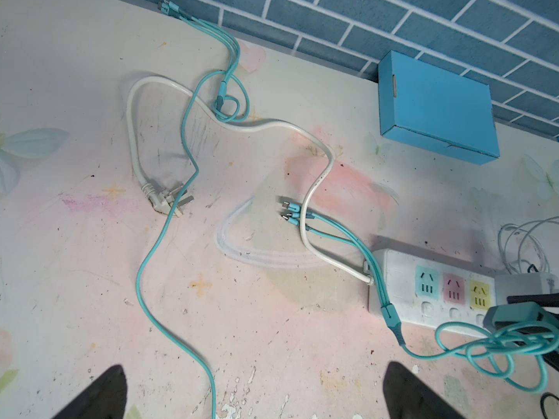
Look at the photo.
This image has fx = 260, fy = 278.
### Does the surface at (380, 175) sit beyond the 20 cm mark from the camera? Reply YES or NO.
YES

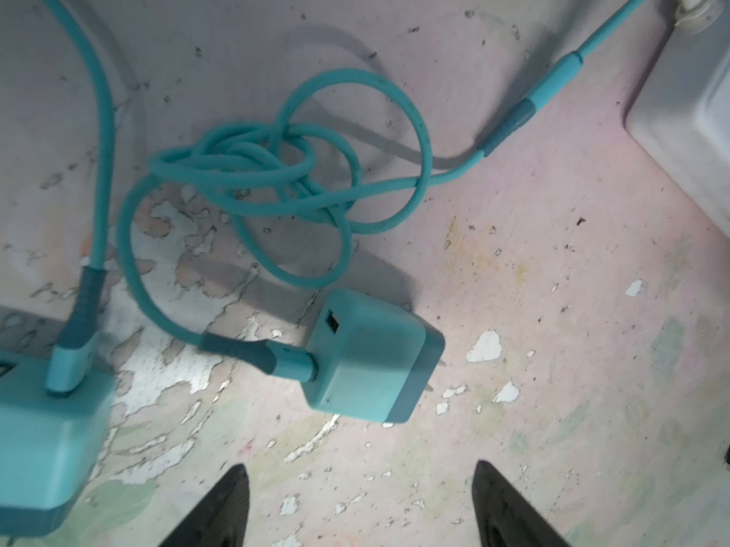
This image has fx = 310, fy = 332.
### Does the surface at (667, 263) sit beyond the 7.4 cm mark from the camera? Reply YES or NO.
YES

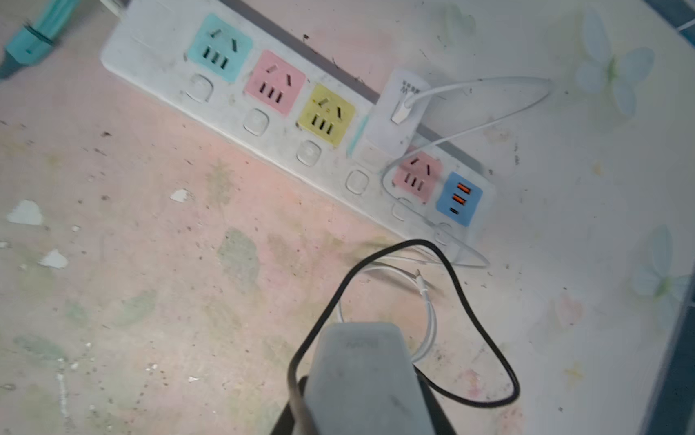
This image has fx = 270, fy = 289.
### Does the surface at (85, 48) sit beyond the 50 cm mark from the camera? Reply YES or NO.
NO

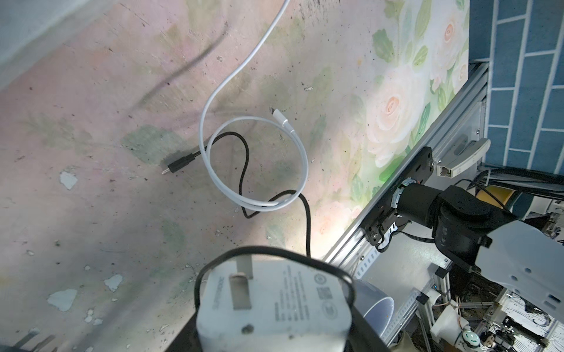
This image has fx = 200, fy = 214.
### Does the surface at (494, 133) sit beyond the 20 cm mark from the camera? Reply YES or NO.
YES

